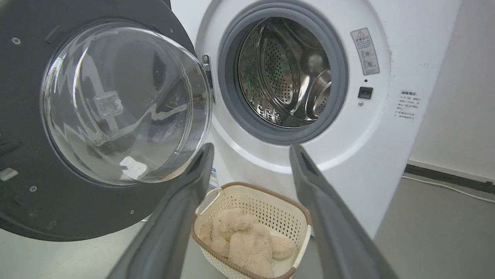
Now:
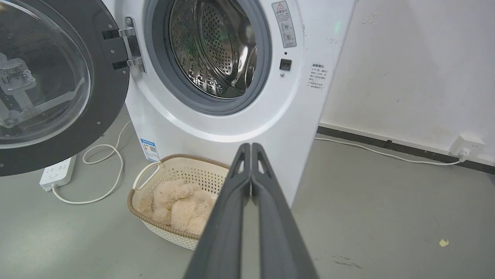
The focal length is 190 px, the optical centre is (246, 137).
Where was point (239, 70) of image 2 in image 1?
[299, 99]
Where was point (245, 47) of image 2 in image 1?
[307, 76]
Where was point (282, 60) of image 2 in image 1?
[361, 88]
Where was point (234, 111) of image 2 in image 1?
[301, 140]
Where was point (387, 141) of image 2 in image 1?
[486, 182]
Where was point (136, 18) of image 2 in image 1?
[212, 55]
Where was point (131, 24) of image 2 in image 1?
[207, 61]
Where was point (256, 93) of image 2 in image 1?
[328, 122]
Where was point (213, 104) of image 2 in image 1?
[278, 134]
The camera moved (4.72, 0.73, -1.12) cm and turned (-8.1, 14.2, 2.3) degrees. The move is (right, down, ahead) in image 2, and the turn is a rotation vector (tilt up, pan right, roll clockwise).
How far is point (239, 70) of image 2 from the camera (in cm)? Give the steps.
Match in image 1: (299, 99)
Lens distortion: small
Corrected for the turn = (299, 99) rotated by (8.1, -14.2, -2.3) degrees = (250, 71)
Parallax in x = 250 - 239 = 11 px
Pixels from centre = 250 - 246 = 4 px
Depth = (focal length × move right - pixels from centre × move ahead) / parallax = (190 × 4.72 - 4 × (-1.12)) / 11 = (896.8 - (-4.48)) / 11 = 901.28 / 11 = 81.9 cm
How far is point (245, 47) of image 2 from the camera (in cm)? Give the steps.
Match in image 1: (307, 76)
Lens distortion: small
Corrected for the turn = (307, 76) rotated by (8.1, -14.2, -2.3) degrees = (257, 47)
Parallax in x = 257 - 245 = 12 px
Pixels from centre = 257 - 246 = 11 px
Depth = (focal length × move right - pixels from centre × move ahead) / parallax = (190 × 4.72 - 11 × (-1.12)) / 12 = (896.8 - (-12.32)) / 12 = 909.12 / 12 = 75.8 cm
